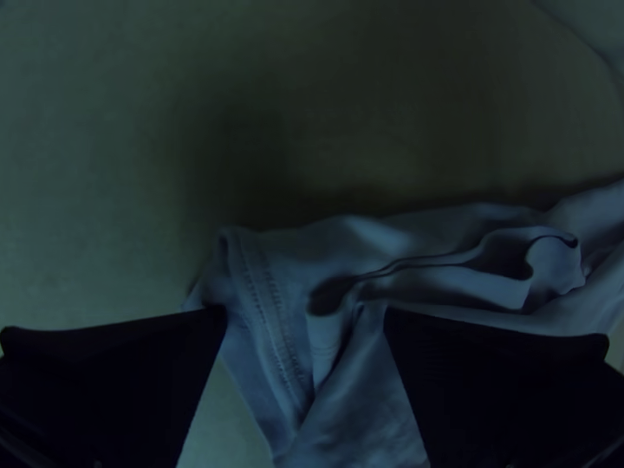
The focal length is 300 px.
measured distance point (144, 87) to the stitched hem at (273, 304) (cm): 10
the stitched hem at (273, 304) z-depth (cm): 10
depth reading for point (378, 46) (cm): 13
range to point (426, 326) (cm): 8
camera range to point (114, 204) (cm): 10
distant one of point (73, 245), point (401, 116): point (401, 116)
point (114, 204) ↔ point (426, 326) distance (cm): 12
